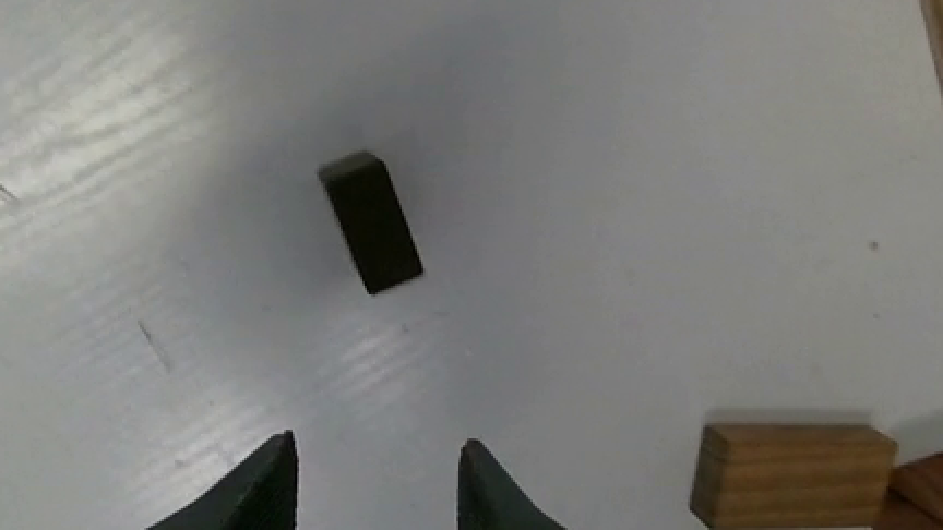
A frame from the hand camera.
the on-screen vertical direction for getting the brown block seen at (767,476) to the dark wooden block seen at (359,184) is up
In the frame, the brown block seen at (767,476) relative to the dark wooden block seen at (359,184) is on the right.
